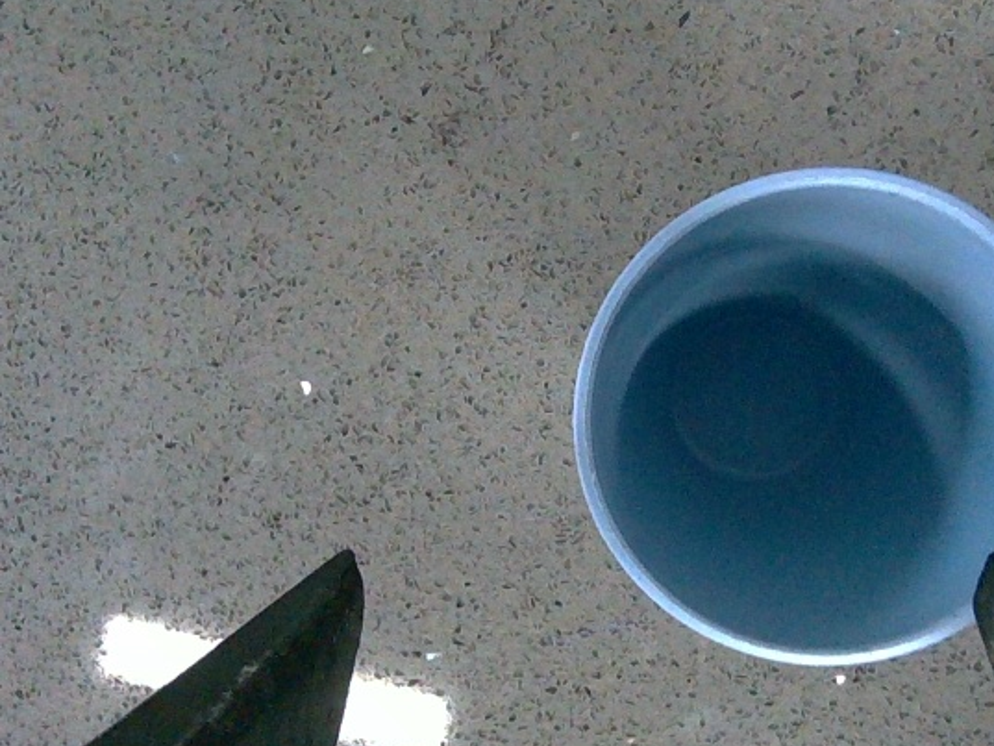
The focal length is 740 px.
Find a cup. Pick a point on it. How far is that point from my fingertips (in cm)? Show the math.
Where the fingertips would meet: at (656, 579), depth ~ 10.2 cm
Cup: at (833, 380), depth ~ 21.0 cm
Forward = object depth - fingertip depth = 21.0 - 10.2 = 10.8 cm
Right of the fingertips ~ 6.0 cm
Down from the fingertips ~ -3.4 cm
Straight-line distance = sqrt(forward**2 + right**2 + down**2) = sqrt(10.8**2 + 6.0**2 + (-3.4)**2) = 12.8 cm
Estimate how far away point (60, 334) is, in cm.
23.5
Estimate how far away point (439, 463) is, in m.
0.22
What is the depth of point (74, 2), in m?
0.23
